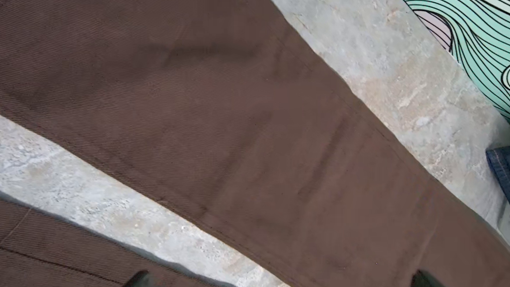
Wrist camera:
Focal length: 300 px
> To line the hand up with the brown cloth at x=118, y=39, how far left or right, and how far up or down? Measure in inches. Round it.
Go 5 in to the left and 1 in up.
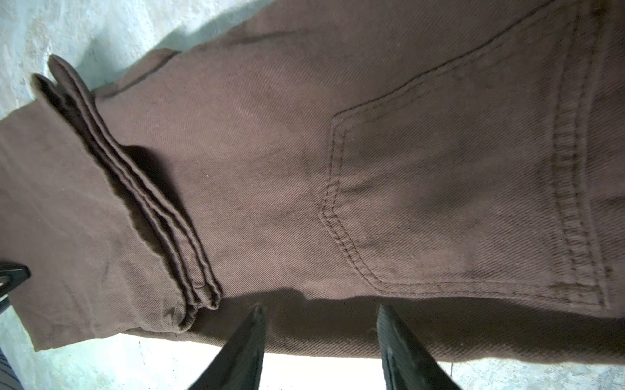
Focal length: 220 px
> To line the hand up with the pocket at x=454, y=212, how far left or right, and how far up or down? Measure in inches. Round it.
Go 3 in to the right and 1 in up.
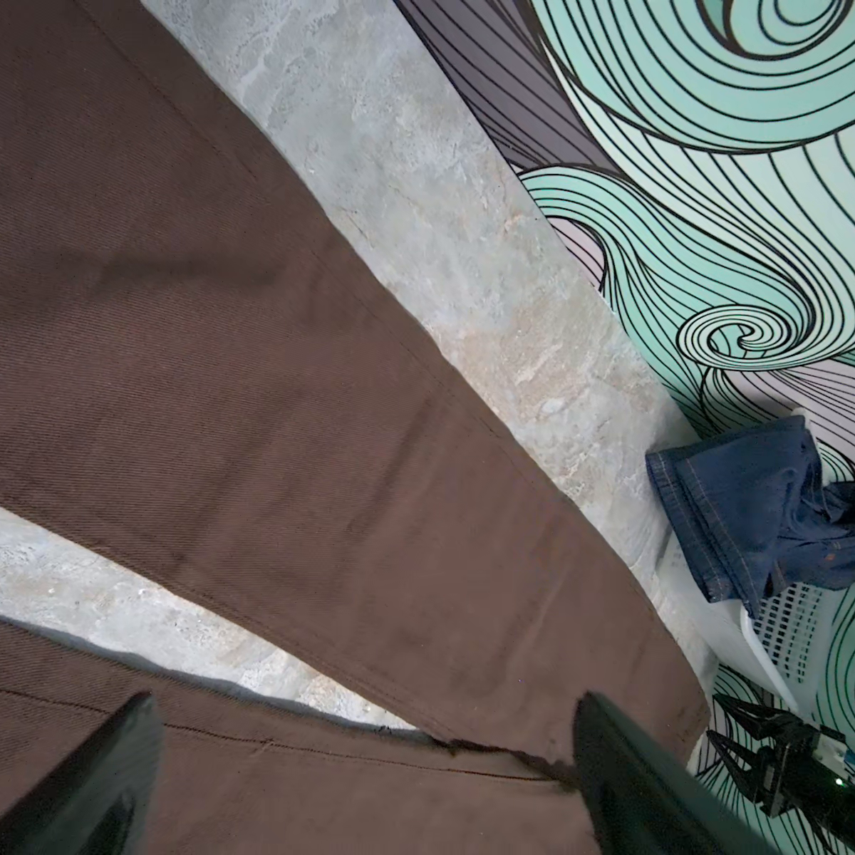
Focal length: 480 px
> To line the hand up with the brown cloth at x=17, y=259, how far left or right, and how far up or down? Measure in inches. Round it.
Go 6 in to the left and 2 in up.
